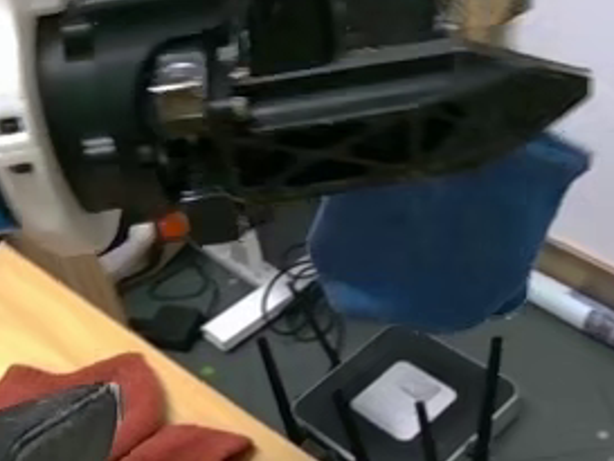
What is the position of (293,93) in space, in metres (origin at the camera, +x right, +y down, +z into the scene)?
(-0.003, -0.028, 0.188)

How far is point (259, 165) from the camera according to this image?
0.632 feet

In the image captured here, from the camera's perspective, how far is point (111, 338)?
45.9cm

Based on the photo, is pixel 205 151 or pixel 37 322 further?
pixel 37 322

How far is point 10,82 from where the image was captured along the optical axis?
18.8cm

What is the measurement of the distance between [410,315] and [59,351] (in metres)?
0.229

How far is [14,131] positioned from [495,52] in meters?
0.103

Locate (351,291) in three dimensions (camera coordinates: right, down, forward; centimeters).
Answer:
(1.5, 2.1, 29.8)

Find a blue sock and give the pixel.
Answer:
(450,241)

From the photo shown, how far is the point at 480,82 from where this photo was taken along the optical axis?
18.1cm

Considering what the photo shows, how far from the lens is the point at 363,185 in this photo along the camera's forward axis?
19.6 centimetres

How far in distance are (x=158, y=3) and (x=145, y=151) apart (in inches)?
1.24

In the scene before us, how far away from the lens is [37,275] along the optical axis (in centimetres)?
50.8

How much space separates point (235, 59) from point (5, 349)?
1.061ft

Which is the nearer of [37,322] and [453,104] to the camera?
[453,104]

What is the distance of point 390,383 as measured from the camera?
3.855 feet

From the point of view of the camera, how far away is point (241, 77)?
18.9 centimetres
